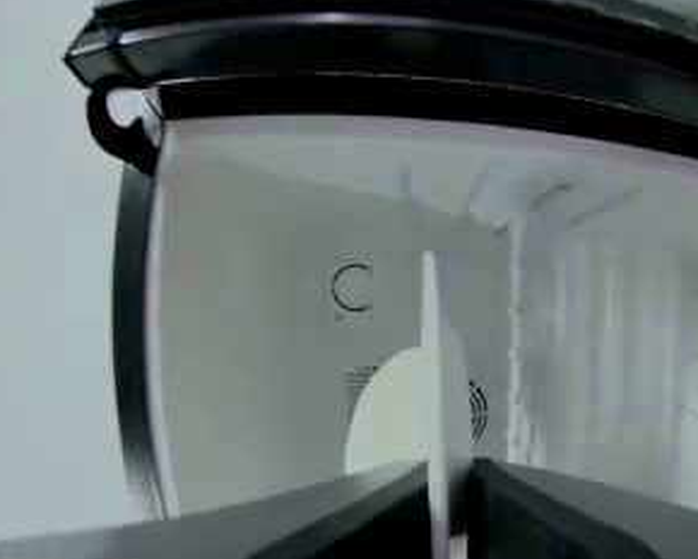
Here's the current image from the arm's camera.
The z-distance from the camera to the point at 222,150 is 16.9 centimeters.
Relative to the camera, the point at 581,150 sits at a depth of 13.4 centimeters.
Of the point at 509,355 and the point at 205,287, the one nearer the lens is the point at 205,287.
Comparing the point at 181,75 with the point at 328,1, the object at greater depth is the point at 181,75.
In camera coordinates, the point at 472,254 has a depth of 32.3 centimeters.
